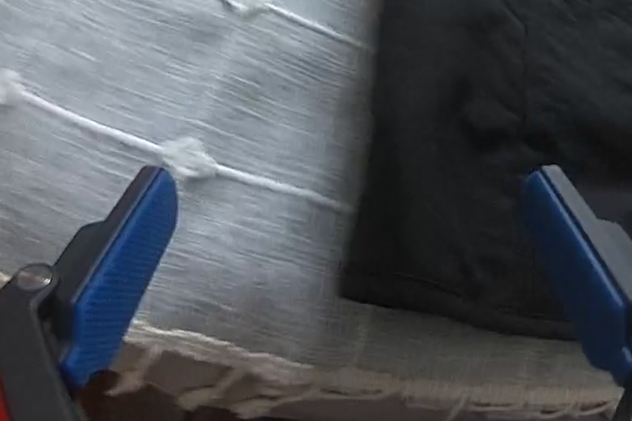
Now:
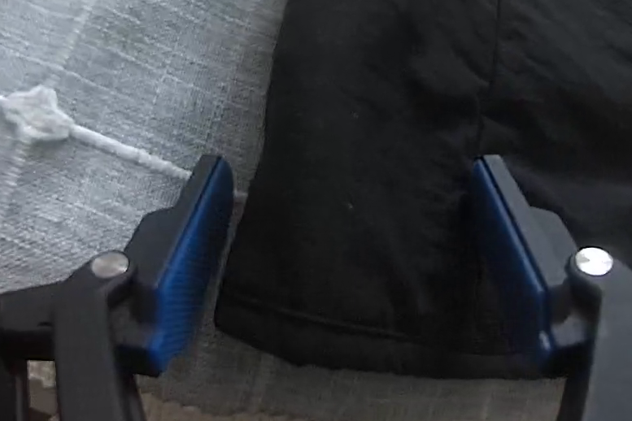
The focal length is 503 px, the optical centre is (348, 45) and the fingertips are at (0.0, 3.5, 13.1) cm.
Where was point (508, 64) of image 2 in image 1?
[534, 105]
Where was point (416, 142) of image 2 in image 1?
[470, 164]
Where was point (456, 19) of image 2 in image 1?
[494, 75]
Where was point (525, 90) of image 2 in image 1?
[547, 124]
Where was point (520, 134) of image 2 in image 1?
[545, 156]
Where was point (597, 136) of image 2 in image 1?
[606, 156]
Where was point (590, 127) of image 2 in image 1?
[600, 148]
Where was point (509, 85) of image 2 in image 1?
[535, 121]
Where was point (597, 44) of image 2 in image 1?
[607, 81]
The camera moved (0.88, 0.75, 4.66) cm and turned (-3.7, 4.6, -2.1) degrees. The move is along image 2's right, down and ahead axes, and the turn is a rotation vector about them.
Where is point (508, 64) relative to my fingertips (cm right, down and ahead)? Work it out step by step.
Match in image 1: (534, 105)
Lens distortion: too large to triangulate
Estimated depth ≈ 14.7 cm
Right of the camera ≈ 4.9 cm
Down from the camera ≈ 0.6 cm
Offset = (right, down, depth) - fingertips = (4.9, 0.6, 14.7) - (0.0, 3.5, 13.1) = (4.9, -2.9, 1.6) cm
Between the fingers? no
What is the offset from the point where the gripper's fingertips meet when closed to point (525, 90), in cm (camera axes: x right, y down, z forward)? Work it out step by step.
Match in image 1: (547, 124)
Lens distortion: too large to triangulate
Estimated depth ≈ 14.6 cm
Right of the camera ≈ 5.4 cm
Down from the camera ≈ 1.4 cm
Offset = (right, down, depth) - fingertips = (5.4, 1.4, 14.6) - (0.0, 3.5, 13.1) = (5.4, -2.1, 1.5) cm
Between the fingers? no
